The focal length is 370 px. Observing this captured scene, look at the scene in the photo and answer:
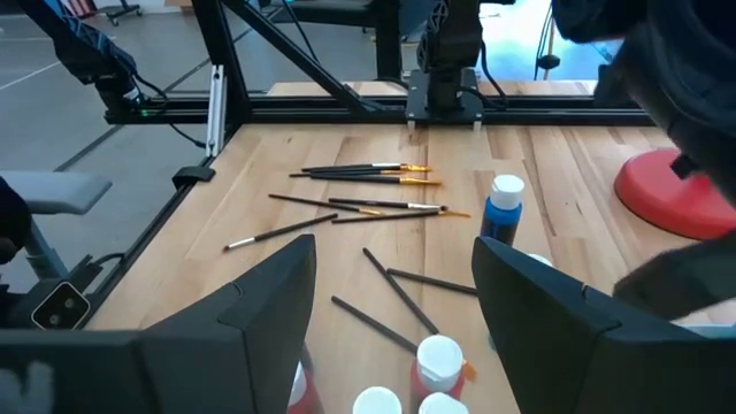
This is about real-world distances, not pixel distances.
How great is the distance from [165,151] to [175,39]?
225.7 centimetres

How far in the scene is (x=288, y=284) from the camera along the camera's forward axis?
7.8 centimetres

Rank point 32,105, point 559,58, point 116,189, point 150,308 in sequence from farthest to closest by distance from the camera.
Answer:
point 32,105 > point 116,189 > point 559,58 > point 150,308

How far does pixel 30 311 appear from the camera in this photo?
12.65 inches

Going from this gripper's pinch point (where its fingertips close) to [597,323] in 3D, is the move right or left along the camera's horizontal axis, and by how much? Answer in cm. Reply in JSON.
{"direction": "right", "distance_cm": 2.7}

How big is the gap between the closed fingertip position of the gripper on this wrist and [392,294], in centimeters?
27.1

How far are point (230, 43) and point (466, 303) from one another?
1.718 ft

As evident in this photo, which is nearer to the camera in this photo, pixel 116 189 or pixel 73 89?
pixel 116 189

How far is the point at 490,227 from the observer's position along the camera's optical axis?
1.177 ft

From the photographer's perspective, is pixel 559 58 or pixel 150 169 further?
pixel 150 169

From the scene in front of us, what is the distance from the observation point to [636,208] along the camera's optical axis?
43.0 centimetres

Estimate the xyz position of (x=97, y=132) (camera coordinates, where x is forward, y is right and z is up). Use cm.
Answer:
(242.5, -175.8, 49.6)

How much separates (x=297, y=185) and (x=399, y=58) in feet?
2.306

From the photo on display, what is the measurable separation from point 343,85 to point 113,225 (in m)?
1.610

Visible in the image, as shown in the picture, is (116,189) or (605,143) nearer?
(605,143)

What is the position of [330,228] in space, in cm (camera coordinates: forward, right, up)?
(45.2, -4.2, -2.4)

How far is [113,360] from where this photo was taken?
35mm

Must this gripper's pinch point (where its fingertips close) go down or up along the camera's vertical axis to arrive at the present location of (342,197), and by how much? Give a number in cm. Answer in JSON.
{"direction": "up", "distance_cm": 3.3}

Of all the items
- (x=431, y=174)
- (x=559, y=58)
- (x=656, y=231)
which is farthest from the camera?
(x=559, y=58)

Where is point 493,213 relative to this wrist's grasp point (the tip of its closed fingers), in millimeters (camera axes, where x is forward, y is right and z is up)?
(241, 110, 14)

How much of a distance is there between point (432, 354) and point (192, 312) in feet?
0.607

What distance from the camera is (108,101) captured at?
0.679 meters

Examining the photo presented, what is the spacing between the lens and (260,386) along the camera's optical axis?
0.217 feet

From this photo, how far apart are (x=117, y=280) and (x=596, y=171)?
606 millimetres

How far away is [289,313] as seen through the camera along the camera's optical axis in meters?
0.080

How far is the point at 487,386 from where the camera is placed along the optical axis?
29.7cm

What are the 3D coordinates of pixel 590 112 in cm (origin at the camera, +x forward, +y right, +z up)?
(59.4, 36.1, 15.4)
